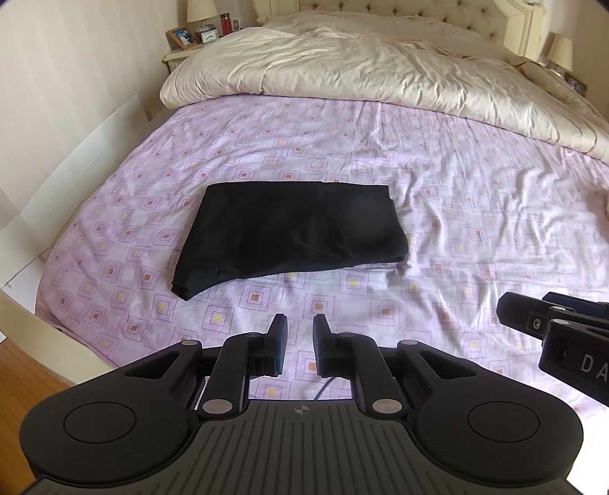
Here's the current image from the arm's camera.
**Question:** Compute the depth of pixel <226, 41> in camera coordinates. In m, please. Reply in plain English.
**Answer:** From the lens, pixel <226, 41> is about 0.810 m away.

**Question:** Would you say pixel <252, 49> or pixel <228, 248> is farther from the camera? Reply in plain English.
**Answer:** Of pixel <252, 49> and pixel <228, 248>, the camera is farther from pixel <252, 49>.

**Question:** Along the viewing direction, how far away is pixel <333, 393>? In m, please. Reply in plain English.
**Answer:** From the look of it, pixel <333, 393> is 0.301 m from the camera.

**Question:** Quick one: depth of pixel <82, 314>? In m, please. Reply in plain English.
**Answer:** The z-distance from the camera to pixel <82, 314> is 0.351 m.

